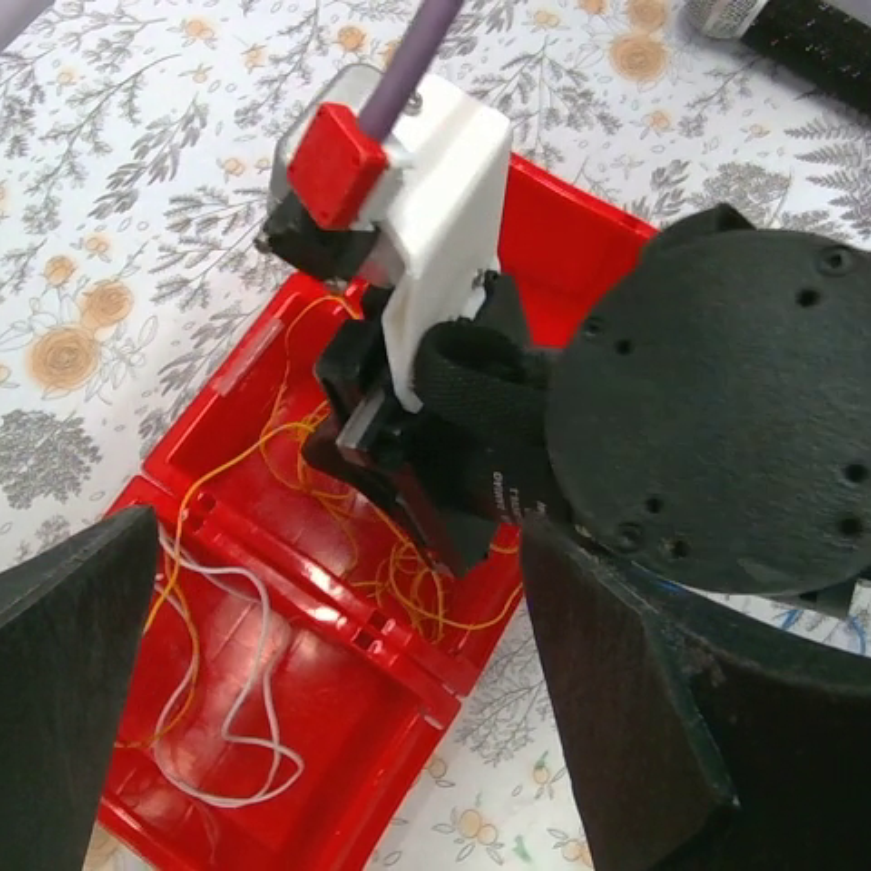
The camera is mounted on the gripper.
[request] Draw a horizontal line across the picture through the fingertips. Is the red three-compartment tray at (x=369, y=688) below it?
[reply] Yes
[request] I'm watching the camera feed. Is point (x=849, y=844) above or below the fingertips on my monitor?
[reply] Below
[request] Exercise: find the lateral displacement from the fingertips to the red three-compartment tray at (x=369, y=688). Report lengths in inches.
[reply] Right by 0.5 inches
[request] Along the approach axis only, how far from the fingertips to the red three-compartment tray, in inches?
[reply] 2.0 inches
